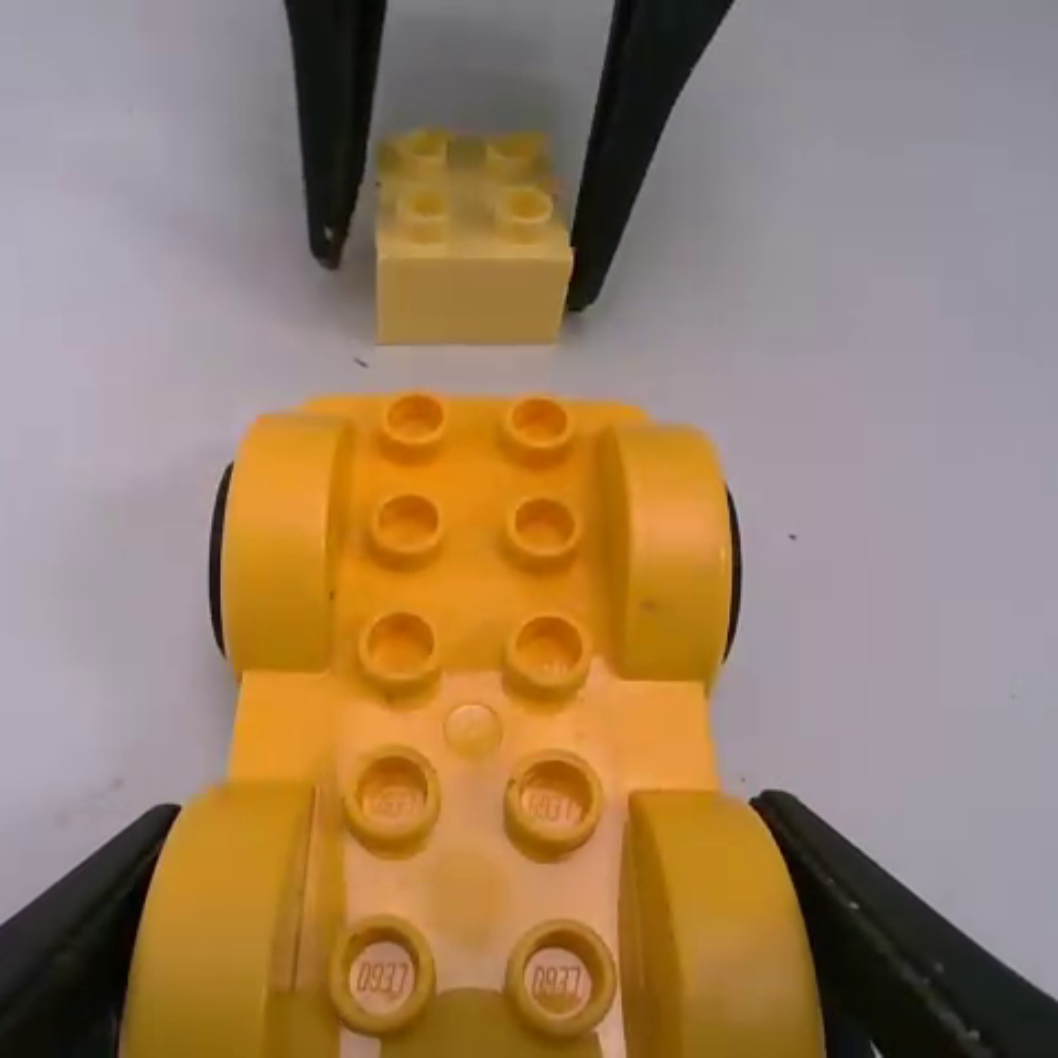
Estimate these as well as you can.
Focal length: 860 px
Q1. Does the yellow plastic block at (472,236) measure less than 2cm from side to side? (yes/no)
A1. no

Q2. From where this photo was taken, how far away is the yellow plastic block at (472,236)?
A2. 13.8cm

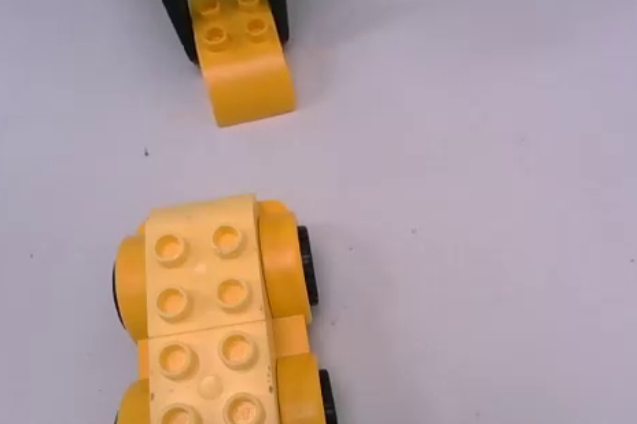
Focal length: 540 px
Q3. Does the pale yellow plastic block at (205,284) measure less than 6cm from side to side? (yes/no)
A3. yes

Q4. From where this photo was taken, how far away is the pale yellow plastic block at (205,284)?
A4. 14.7cm

